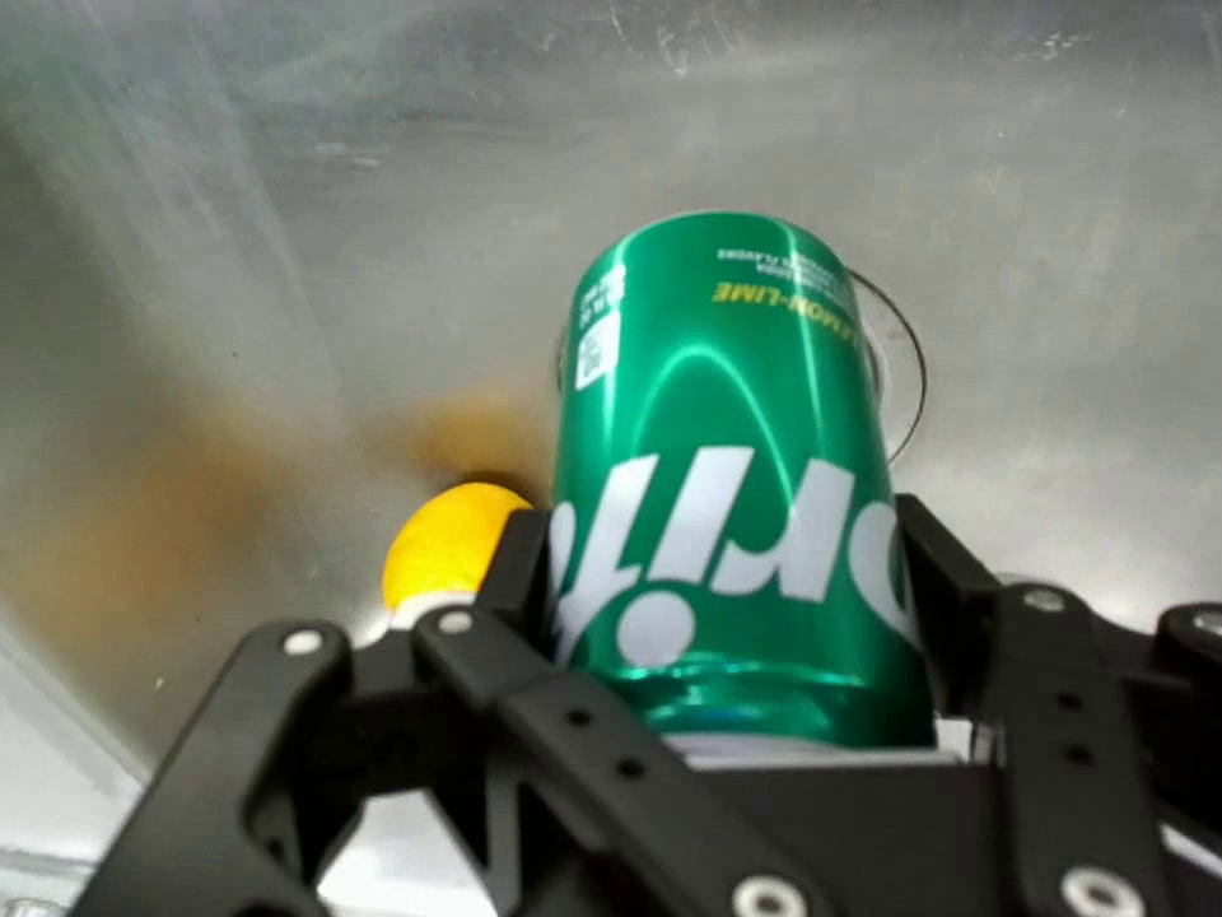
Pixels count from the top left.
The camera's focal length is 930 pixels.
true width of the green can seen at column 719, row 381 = 5 centimeters
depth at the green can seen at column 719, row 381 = 13 centimeters
